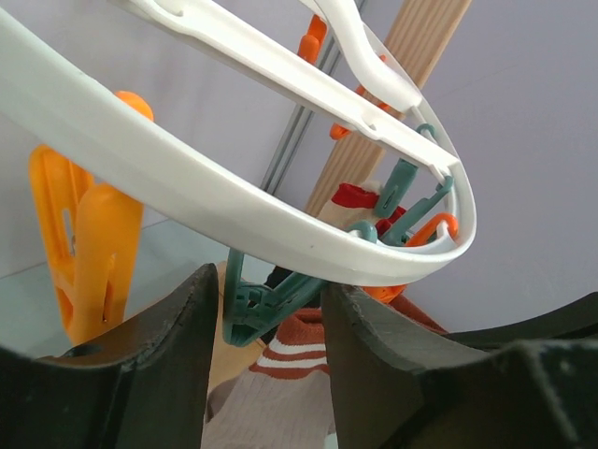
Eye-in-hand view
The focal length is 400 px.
[INFO] depth at the teal clip near <267, 304>: 13.6cm.
[INFO] the spot at <181, 357>/the spot at <353, 281> closer to camera: The spot at <181, 357>.
[INFO] camera depth of the spot at <518, 221>: 64.7cm.
[INFO] less depth (the spot at <538, 205> vs the spot at <107, 139>): The spot at <107, 139>.
[INFO] the spot at <112, 73> camera distance: 43.4cm.
[INFO] depth at the spot at <113, 169>: 7.5cm.
[INFO] the teal clip near <267, 304>–the spot at <113, 169> distance: 7.6cm.
[INFO] Distance (the spot at <181, 357>, the spot at <353, 281>): 5.1cm.
